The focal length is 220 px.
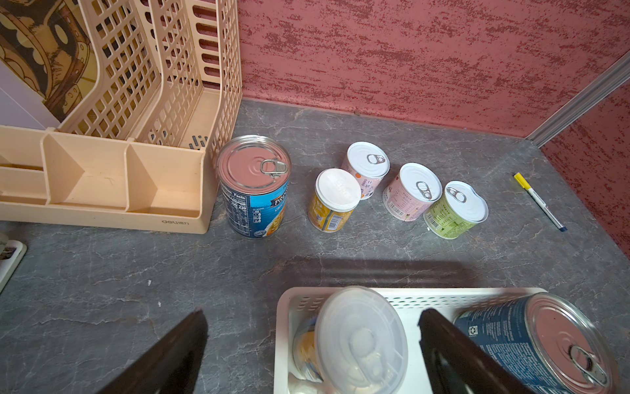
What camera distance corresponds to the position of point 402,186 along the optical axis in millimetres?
359

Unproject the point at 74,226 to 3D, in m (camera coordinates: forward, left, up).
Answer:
(0.286, 0.308, -0.037)

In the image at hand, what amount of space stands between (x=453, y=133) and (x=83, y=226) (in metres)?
0.752

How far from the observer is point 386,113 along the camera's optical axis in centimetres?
58.4

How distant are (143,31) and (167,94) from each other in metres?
0.163

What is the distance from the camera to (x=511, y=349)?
0.732 ft

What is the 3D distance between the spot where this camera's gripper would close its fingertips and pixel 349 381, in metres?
0.075

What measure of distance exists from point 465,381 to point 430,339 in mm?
18

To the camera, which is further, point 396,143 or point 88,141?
point 396,143

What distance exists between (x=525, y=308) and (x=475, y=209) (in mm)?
172

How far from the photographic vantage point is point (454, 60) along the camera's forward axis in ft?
1.598

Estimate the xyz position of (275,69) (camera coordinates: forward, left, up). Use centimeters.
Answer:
(48.0, 8.1, 25.7)

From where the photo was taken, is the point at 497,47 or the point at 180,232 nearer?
the point at 180,232

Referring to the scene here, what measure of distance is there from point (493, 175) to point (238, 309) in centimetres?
59.6

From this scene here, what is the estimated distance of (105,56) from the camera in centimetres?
30.8

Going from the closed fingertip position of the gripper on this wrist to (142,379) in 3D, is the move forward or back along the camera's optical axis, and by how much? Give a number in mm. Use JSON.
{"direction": "back", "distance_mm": 34}

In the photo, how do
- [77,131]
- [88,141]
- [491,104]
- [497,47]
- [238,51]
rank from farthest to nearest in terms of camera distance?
1. [491,104]
2. [497,47]
3. [238,51]
4. [77,131]
5. [88,141]

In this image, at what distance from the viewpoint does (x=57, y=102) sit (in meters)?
0.268

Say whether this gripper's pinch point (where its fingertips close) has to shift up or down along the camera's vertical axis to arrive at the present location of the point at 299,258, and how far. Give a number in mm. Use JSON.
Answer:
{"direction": "down", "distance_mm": 36}

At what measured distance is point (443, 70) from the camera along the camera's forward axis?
0.503 metres

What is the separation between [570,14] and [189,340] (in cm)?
75.7

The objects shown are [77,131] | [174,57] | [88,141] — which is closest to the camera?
[88,141]

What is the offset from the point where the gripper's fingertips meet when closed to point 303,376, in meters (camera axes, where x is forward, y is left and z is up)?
(0.121, 0.009, -0.116)

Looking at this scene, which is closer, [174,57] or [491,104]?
[174,57]

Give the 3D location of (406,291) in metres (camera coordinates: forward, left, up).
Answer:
(0.242, -0.103, -0.098)

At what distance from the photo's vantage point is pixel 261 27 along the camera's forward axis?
41.7 cm

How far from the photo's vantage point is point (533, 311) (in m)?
0.223
